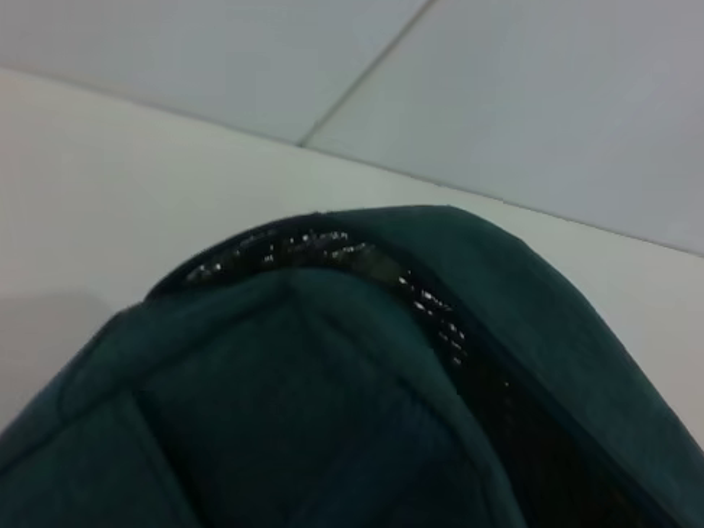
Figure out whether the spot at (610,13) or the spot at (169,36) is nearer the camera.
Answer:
spot at (169,36)
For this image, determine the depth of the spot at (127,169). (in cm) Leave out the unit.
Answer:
41.4
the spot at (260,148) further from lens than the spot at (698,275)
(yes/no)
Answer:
no
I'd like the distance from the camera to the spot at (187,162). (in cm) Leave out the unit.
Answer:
44.0
